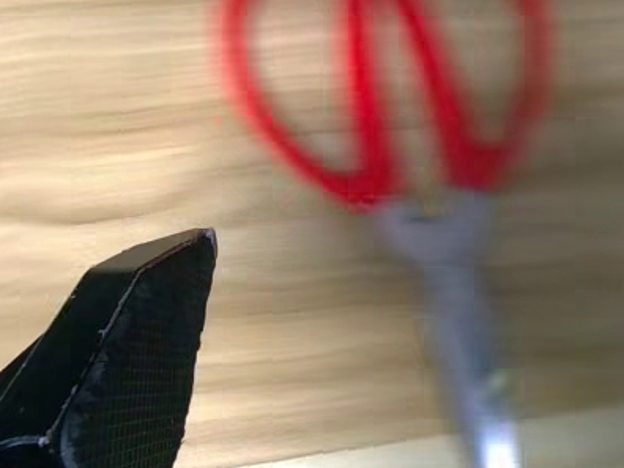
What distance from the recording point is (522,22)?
18.1 cm

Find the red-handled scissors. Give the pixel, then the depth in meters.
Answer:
(397, 115), 0.176 meters

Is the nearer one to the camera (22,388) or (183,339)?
(22,388)

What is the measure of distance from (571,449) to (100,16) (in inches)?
6.88

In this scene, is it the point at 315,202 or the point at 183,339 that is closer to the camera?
the point at 183,339

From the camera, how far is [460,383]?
0.520ft

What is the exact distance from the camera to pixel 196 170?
6.84 inches

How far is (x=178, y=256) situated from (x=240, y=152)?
0.291ft

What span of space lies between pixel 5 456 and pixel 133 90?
0.14 metres

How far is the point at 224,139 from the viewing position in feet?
0.58

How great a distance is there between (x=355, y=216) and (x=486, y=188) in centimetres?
3.7

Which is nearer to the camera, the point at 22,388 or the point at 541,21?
the point at 22,388

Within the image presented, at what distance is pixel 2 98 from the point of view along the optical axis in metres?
0.18

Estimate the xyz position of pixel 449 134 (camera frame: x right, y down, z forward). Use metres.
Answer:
(0.038, -0.028, 0.170)

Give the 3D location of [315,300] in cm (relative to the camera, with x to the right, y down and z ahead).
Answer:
(0.1, 1.7, 16.5)

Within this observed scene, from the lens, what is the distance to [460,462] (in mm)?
156

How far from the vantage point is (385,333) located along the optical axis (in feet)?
0.53

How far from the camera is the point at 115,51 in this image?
0.598 feet
